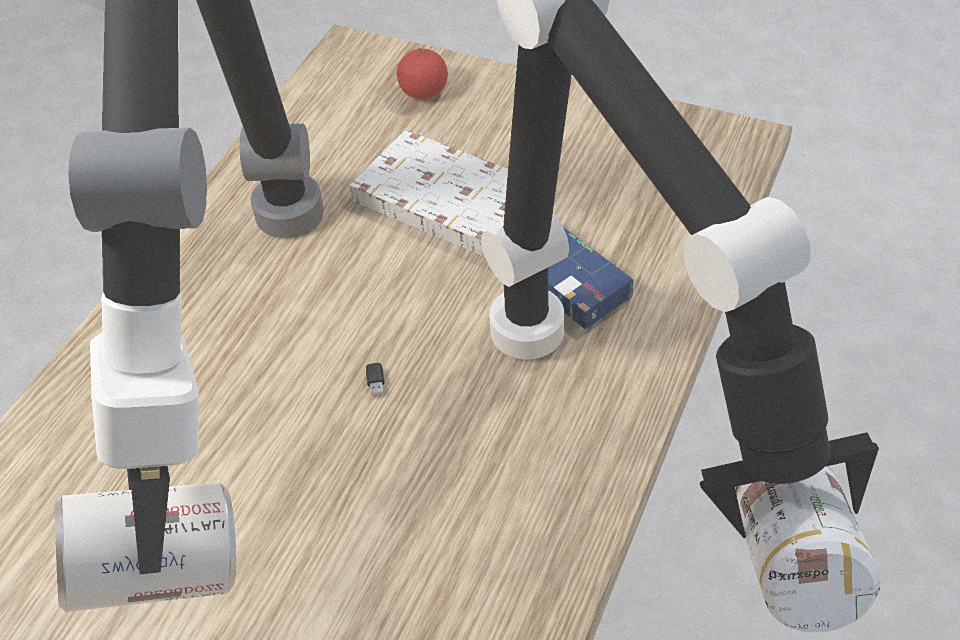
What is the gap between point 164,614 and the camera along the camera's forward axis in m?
1.005

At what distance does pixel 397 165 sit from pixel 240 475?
16.28 inches

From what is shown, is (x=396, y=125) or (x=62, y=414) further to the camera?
(x=396, y=125)

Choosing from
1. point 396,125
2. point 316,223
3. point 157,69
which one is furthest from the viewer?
point 396,125

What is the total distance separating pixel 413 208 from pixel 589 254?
7.89 inches

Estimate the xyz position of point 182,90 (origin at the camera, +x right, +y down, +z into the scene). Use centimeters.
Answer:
(-74.3, -57.3, 298.5)

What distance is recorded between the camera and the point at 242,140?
1.226 meters

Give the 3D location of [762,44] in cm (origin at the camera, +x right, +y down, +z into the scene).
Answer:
(70.8, -69.1, 299.7)

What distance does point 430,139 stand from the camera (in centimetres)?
135.8

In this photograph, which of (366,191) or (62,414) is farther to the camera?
(366,191)

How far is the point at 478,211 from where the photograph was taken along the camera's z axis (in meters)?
1.276

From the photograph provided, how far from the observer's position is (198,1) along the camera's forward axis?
3.370 feet

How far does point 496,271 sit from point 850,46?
85.56 inches

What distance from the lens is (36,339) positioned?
8.057ft

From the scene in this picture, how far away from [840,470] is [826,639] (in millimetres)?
338

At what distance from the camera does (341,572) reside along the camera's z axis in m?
1.024

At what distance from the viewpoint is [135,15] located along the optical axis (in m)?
0.716
